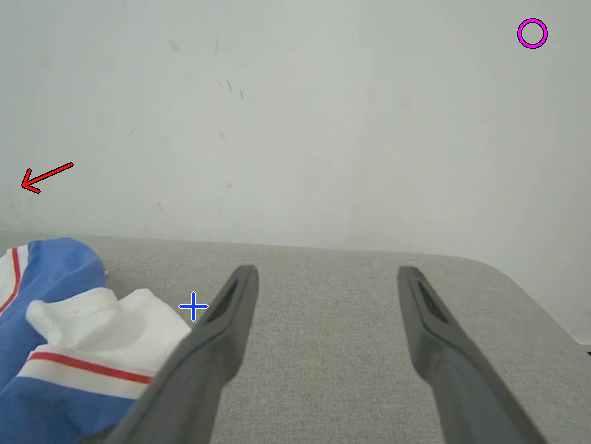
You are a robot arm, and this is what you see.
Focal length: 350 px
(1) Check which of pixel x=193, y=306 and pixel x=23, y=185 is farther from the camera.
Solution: pixel x=23, y=185
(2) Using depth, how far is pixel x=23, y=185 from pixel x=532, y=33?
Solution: 87.6 cm
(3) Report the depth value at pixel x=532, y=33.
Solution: 51.4 cm
